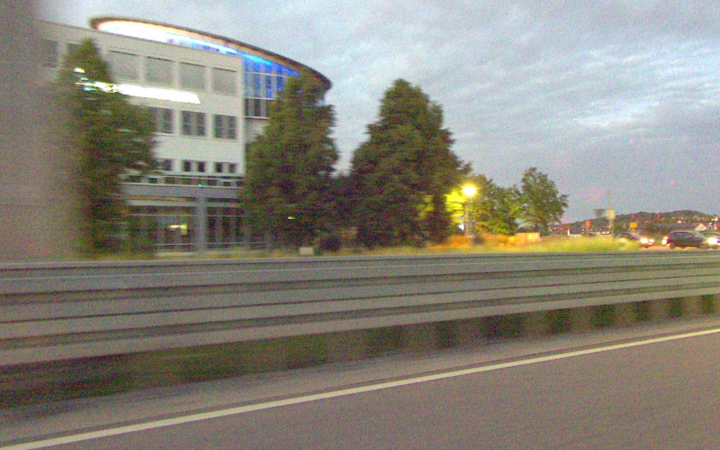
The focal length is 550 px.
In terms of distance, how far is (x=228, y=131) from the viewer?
44876 millimetres

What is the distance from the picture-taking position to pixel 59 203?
5144mm

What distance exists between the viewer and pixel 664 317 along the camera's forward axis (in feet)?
31.3

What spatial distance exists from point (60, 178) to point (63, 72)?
3.12ft

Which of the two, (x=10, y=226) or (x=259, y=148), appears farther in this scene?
(x=259, y=148)

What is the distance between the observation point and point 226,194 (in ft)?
128

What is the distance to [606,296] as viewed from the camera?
8.00 m

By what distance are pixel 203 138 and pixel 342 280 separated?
40352mm

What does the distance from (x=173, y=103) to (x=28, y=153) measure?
39.8 m

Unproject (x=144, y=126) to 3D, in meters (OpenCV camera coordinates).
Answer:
(-10.17, -4.48, 25.94)

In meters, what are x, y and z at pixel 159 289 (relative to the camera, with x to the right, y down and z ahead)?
(-1.72, 0.53, 4.71)

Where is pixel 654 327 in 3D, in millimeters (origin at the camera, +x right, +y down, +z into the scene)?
(4551, 1524, 8633)

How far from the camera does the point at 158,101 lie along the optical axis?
137ft

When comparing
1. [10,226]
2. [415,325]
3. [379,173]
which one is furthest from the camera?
[379,173]

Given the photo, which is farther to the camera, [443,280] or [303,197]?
[303,197]

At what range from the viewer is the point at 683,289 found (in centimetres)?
913

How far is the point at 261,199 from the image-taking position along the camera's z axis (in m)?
35.1

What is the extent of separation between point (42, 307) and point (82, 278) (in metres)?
0.35

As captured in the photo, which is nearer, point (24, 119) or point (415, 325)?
point (24, 119)

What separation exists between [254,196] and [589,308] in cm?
2934

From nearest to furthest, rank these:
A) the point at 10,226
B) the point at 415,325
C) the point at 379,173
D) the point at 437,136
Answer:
1. the point at 10,226
2. the point at 415,325
3. the point at 379,173
4. the point at 437,136

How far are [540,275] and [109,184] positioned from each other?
2130 centimetres

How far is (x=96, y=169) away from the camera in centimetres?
2345
